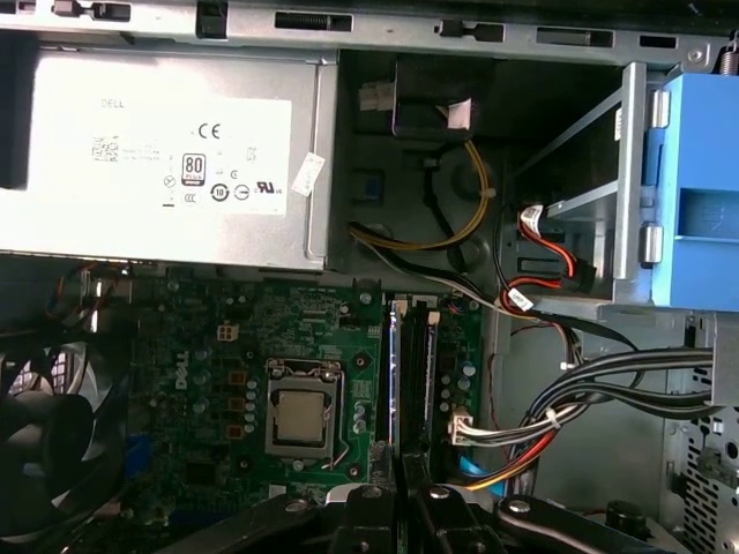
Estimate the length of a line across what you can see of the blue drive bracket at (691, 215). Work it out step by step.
Physical size ≈ 8.0 cm
Edges: (691, 74), (691, 308)
Apparent size = 308 − 74 = 234 px
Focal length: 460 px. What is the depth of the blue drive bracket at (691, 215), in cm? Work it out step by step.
Distance = focal length × physical size ÷ apparent size = 460 × 8.0 ÷ 234 = 15.7 cm
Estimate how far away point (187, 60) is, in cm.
16.8
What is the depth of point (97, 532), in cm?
28.0
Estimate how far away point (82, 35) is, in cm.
16.2
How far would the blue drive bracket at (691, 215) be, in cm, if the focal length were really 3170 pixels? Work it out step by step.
Distance = focal length × physical size ÷ apparent size = 3170 × 8.0 ÷ 234 = 108.4 cm
